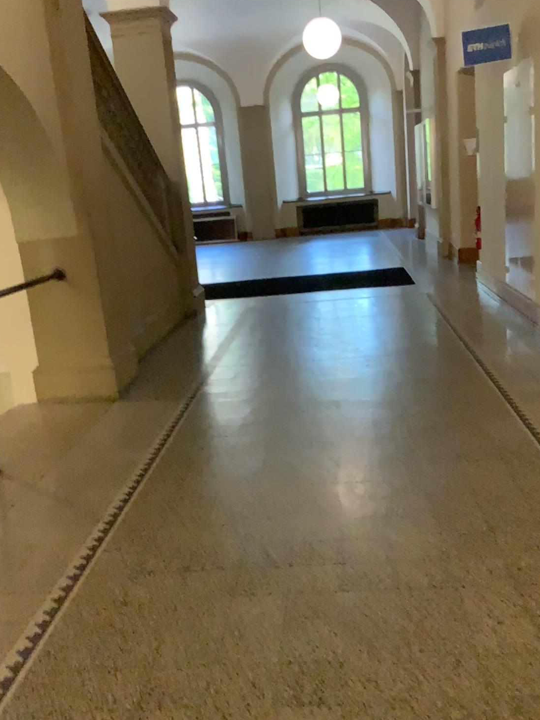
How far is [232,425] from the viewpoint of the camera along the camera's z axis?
474 centimetres

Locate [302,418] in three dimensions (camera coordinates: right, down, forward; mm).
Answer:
(194, 352, 4739)

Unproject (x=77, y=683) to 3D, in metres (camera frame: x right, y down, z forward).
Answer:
(-0.58, 0.98, 2.40)

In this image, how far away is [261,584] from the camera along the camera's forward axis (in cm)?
289

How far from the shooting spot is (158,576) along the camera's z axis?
3009mm

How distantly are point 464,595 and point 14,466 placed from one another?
2.73m

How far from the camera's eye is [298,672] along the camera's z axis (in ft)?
7.73

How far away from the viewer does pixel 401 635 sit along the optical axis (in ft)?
8.16

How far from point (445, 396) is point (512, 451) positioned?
0.98 meters

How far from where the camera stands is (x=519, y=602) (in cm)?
259

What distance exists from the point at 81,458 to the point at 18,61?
240 centimetres

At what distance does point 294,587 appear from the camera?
2849 millimetres

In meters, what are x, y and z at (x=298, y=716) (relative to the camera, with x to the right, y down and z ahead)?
(0.08, 0.98, 2.16)

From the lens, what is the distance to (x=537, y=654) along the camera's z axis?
2.32m

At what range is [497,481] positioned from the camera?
11.7ft
